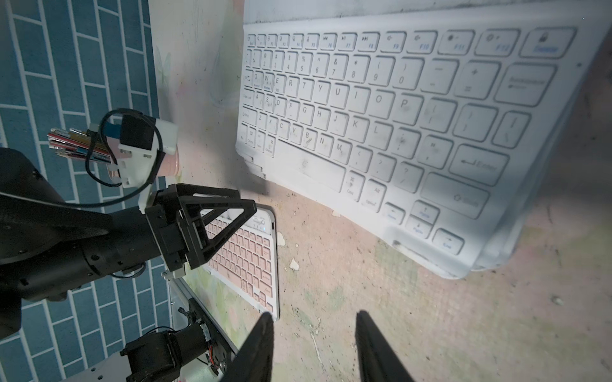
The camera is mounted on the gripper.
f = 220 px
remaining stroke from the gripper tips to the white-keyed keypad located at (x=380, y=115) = 8.3 cm
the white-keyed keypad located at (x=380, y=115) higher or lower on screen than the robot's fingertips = higher
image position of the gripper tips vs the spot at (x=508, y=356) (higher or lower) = higher
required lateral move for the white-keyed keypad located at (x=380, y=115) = right
